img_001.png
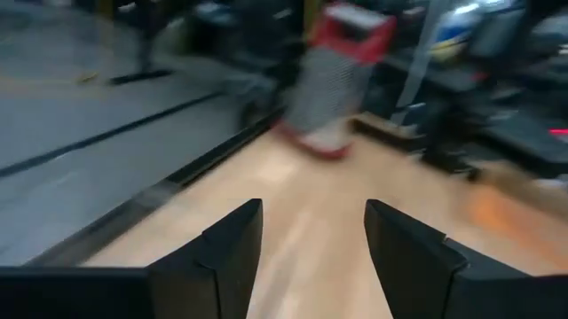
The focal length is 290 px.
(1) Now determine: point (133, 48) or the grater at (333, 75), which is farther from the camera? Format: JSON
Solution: {"estimate": "point (133, 48)"}
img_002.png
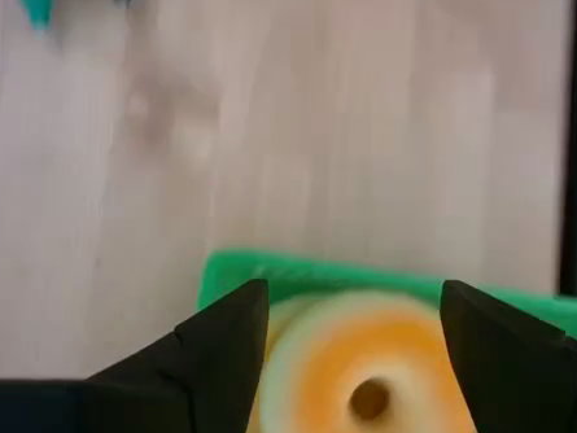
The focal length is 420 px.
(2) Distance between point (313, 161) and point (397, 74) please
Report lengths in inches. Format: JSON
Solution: {"estimate_in": 2.6}
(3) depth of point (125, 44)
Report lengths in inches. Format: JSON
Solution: {"estimate_in": 8.0}
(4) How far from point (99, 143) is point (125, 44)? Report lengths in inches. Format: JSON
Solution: {"estimate_in": 1.9}
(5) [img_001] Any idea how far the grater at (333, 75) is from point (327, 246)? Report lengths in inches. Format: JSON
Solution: {"estimate_in": 11.7}
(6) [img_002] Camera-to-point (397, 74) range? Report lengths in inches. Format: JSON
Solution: {"estimate_in": 8.7}
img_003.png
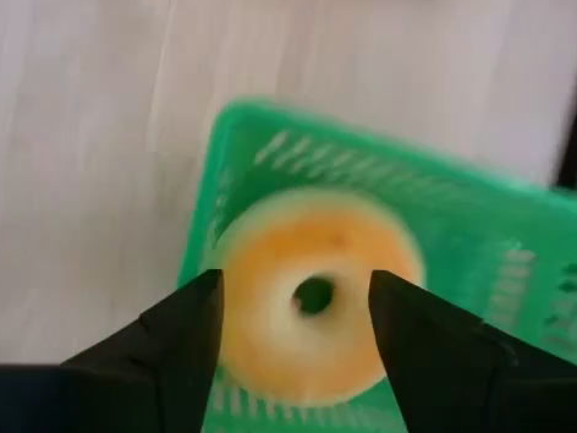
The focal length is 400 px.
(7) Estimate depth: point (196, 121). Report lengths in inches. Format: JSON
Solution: {"estimate_in": 6.2}
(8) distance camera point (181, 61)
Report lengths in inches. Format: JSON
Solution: {"estimate_in": 6.1}
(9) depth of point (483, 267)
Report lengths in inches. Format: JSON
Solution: {"estimate_in": 7.3}
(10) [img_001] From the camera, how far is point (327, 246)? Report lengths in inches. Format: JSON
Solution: {"estimate_in": 14.4}
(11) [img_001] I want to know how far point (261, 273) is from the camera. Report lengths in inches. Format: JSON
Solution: {"estimate_in": 12.1}
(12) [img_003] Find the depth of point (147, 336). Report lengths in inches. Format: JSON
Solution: {"estimate_in": 2.6}
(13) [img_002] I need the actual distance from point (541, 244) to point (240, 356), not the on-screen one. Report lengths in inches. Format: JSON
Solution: {"estimate_in": 8.3}
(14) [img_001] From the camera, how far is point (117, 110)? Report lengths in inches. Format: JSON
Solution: {"estimate_in": 85.3}
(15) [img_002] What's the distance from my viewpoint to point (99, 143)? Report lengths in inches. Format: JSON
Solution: {"estimate_in": 7.8}
